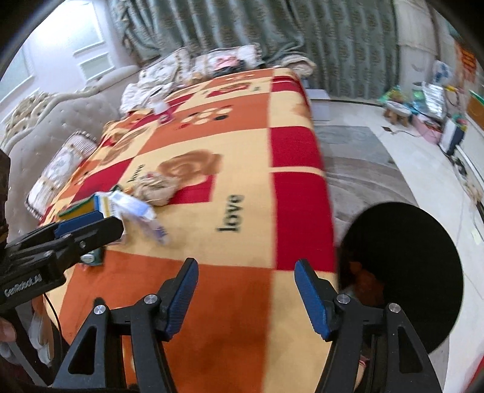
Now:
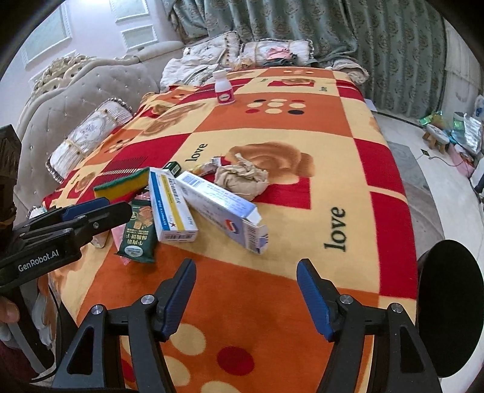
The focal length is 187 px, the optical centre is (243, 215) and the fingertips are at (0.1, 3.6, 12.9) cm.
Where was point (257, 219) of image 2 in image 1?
[150, 216]
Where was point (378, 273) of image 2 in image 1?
[273, 249]
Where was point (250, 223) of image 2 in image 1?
[144, 220]
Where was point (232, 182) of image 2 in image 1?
[147, 192]
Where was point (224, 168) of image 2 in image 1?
[140, 182]
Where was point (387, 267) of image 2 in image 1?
[286, 241]
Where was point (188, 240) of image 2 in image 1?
[120, 243]
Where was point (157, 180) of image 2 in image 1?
[99, 201]
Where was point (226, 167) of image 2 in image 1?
[142, 181]
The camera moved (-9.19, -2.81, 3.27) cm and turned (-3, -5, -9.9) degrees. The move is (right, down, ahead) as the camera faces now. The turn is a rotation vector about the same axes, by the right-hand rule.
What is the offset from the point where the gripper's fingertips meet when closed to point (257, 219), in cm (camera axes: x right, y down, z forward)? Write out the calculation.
In image 1: (150, 216)
Lens distortion: too large to triangulate
Estimated depth: about 15.7 cm
Right of the camera = (x - centre x) * depth / focal length = (257 - 243) * 15.7 / 187 = 1.2 cm
Down from the camera = (y - centre y) * depth / focal length = (219 - 215) * 15.7 / 187 = 0.3 cm
Offset = (right, down, depth) - fingertips = (1.2, 0.3, 15.7) - (0.1, 3.6, 12.9) = (1.1, -3.3, 2.8) cm
Between the fingers? no
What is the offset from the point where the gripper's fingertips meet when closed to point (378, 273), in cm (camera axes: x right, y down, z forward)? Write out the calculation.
In image 1: (273, 249)
Lens distortion: too large to triangulate
Estimated depth: about 14.1 cm
Right of the camera: about 13.2 cm
Down from the camera: about 5.7 cm
Offset = (right, down, depth) - fingertips = (13.2, 5.7, 14.1) - (0.1, 3.6, 12.9) = (13.1, 2.1, 1.2) cm
Between the fingers? no
